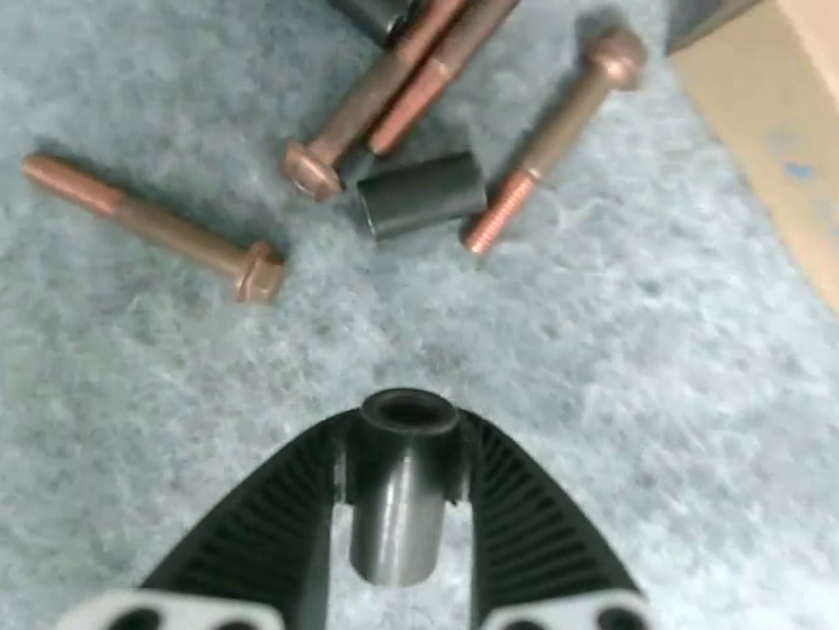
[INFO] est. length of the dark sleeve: 4.0 cm
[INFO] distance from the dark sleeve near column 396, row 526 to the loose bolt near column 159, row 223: 10.6 cm
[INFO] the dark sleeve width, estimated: 2.1 cm
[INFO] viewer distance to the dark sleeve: 11.4 cm
